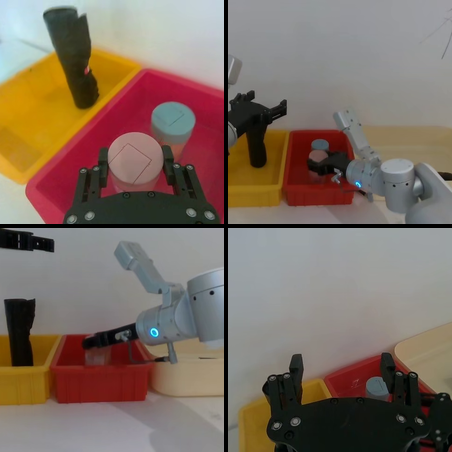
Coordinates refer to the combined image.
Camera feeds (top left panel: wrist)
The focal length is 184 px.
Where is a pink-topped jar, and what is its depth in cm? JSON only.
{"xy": [134, 161], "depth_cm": 16.0}
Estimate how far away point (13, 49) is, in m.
0.54
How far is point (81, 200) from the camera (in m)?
0.12
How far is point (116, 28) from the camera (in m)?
0.35
